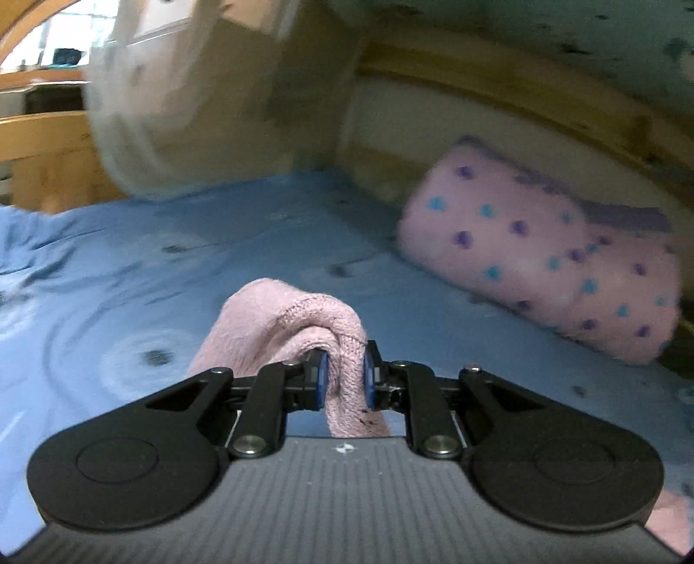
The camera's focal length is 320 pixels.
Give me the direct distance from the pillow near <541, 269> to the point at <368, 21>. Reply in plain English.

approx 110.7 cm

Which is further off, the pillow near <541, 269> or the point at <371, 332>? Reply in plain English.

Looks like the pillow near <541, 269>.

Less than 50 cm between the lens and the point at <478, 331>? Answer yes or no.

no

